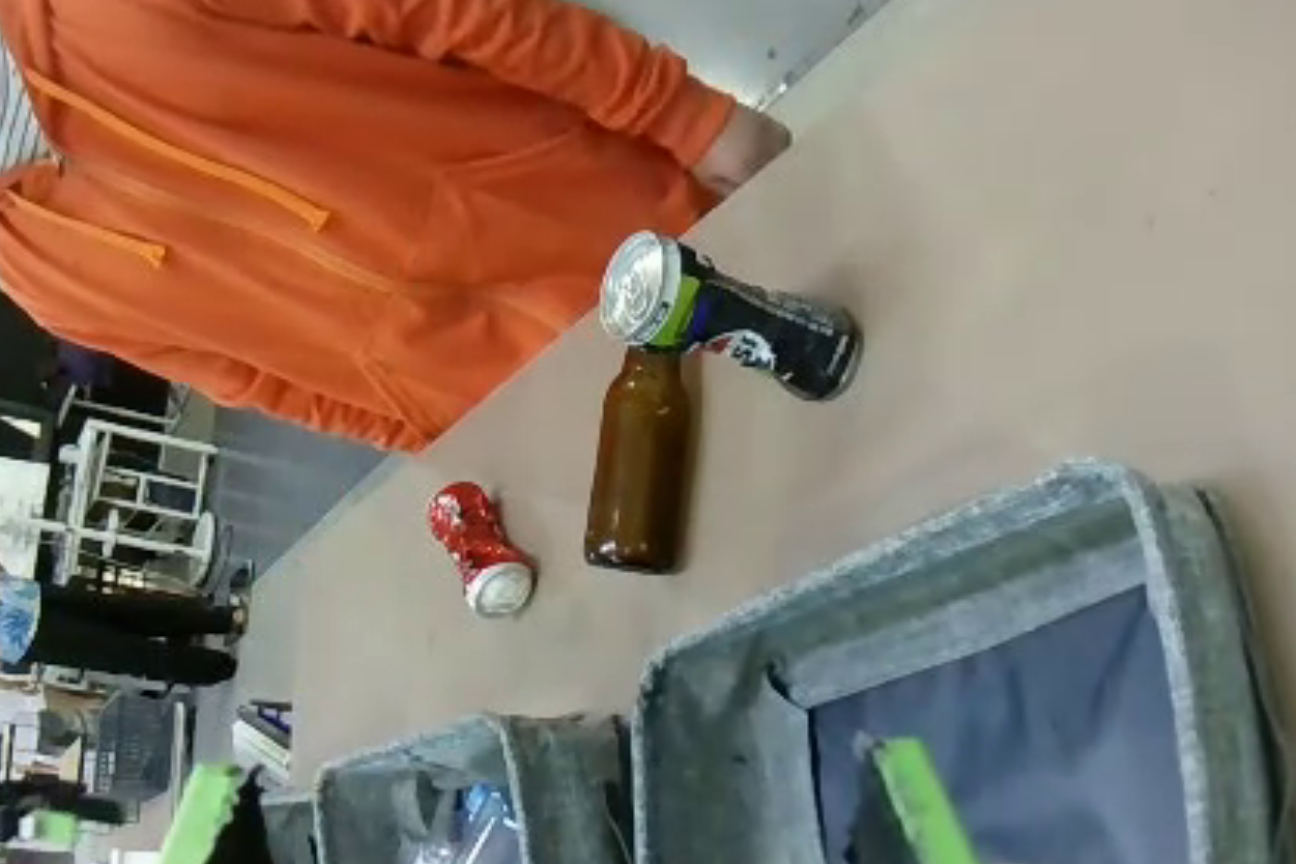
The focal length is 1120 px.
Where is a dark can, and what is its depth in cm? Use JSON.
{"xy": [666, 299], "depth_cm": 51.8}
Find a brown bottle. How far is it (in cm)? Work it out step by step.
Pixel: (638, 501)
Edges: (598, 454), (687, 465)
Size in pixels = √((687 − 598)² + (465 − 454)²) = 90 px
Actual size ≈ 5.5 cm
Depth = focal length × actual size / size in pixels = 1120 × 5.5 / 90 = 68.4 cm
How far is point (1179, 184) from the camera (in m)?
0.410
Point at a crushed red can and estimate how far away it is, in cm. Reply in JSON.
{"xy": [464, 517], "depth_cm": 86.5}
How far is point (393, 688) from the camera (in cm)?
101.0
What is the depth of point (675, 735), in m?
0.534
